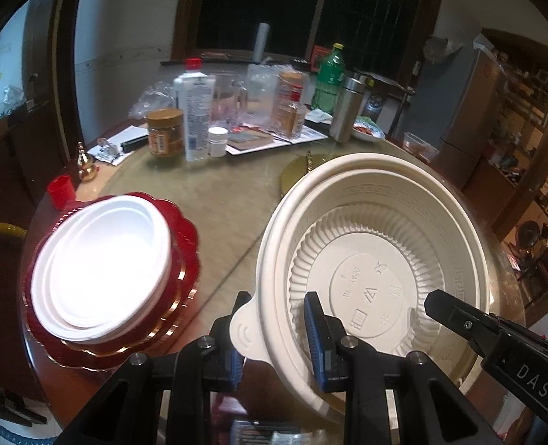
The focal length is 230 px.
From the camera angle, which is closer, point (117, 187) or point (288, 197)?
point (288, 197)

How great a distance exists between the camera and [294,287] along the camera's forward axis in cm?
11.9

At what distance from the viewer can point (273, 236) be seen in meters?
0.091

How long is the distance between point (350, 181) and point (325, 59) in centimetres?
90.6

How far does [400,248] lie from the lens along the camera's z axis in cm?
14.3

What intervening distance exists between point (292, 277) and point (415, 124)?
189.1cm

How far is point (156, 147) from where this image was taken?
0.367 m

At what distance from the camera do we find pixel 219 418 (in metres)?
0.147

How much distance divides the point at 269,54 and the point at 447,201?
5.420ft

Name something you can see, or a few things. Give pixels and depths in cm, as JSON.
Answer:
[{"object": "tabletop", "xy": [224, 205], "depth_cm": 35.8}, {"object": "cream bowl", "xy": [378, 280], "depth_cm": 13.4}]

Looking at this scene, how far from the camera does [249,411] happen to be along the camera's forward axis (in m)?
0.158

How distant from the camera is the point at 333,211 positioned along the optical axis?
13.4 centimetres

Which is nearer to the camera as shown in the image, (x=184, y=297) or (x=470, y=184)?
(x=184, y=297)

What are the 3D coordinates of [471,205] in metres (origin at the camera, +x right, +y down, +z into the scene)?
(0.708, -0.079, 0.608)

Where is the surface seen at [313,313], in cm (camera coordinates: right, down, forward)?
(1.7, 4.0, 9.4)

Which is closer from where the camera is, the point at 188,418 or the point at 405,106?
the point at 188,418

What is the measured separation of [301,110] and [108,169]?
1.474 feet

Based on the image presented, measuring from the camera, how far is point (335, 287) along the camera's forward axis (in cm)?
12.9
